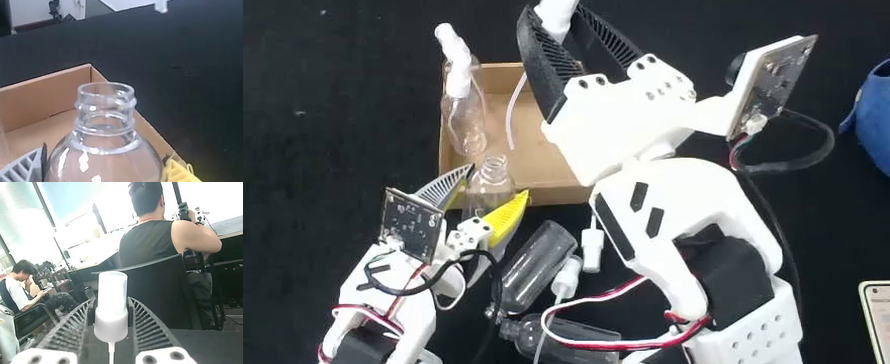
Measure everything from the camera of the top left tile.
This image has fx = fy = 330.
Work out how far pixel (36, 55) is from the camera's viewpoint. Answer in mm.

approx. 475 mm

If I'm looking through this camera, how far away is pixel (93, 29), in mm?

approx. 545 mm

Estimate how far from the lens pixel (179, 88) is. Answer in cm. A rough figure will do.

approx. 43 cm

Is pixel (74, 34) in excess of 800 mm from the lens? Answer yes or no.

no

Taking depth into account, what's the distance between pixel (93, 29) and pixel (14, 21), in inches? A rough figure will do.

approx. 53 in

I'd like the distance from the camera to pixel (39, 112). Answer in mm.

approx. 349 mm

